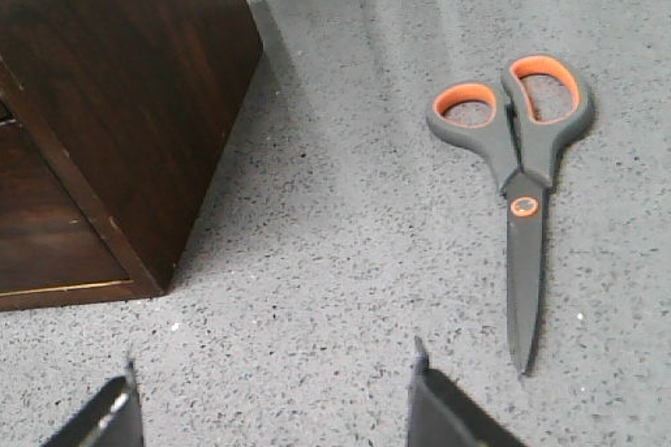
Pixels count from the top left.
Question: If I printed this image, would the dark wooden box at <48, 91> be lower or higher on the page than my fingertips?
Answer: Higher.

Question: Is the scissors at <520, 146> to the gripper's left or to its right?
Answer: Right.

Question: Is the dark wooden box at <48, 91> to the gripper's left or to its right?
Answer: Left.

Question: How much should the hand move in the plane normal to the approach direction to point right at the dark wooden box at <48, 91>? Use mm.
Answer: 87 millimetres to the left; 38 millimetres up.

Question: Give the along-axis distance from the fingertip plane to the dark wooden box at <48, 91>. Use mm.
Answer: ~164 millimetres.

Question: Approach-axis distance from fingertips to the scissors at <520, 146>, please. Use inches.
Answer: ~8.1 inches.

